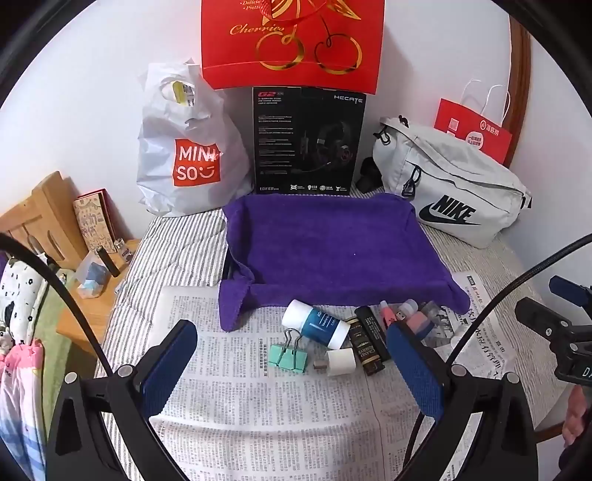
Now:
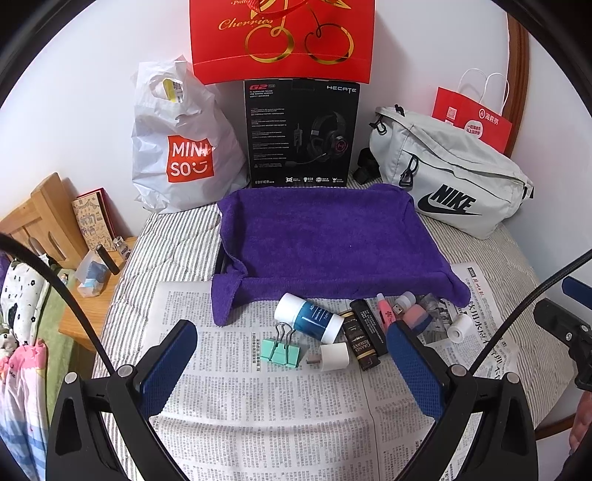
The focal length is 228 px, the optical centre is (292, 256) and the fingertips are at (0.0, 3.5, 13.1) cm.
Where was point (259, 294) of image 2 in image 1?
[267, 300]
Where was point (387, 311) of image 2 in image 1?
[390, 318]
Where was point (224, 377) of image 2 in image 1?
[232, 382]
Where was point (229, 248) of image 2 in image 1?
[236, 254]
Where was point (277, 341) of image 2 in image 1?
[285, 347]
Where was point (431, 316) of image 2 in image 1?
[433, 322]
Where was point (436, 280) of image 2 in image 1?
[438, 288]
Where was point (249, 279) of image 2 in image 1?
[256, 286]
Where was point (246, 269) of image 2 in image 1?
[253, 276]
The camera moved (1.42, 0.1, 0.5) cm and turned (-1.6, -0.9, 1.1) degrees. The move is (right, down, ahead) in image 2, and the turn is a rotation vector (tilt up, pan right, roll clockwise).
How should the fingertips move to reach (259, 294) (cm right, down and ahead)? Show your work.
Match in image 1: (267, 300)
Lens distortion: too large to triangulate
Depth by eye ≈ 28.0 cm
Right of the camera = (x − centre x) × depth ÷ focal length = (259 − 292) × 28.0 ÷ 228 = -4.1 cm
Down from the camera = (y − centre y) × depth ÷ focal length = (294 − 256) × 28.0 ÷ 228 = 4.7 cm
From the fingertips = (right, down, depth) − fingertips = (-4.1, 4.7, 28.0) − (0.0, 3.5, 13.1) = (-4.1, 1.2, 14.9) cm
Between the fingers? no
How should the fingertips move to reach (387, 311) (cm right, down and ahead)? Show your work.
Match in image 1: (390, 318)
Lens distortion: small
Without the rotation = (390, 318) rotated by (1.6, 0.9, -1.1) degrees = (395, 310)
Shift in x = 395 − 387 = 8 px, too small to triangulate
Depth by eye ≈ 26.5 cm
Right of the camera ≈ 12.1 cm
Down from the camera ≈ 6.9 cm
From the fingertips = (right, down, depth) − fingertips = (12.1, 6.9, 26.5) − (0.0, 3.5, 13.1) = (12.1, 3.4, 13.4) cm
Between the fingers? no
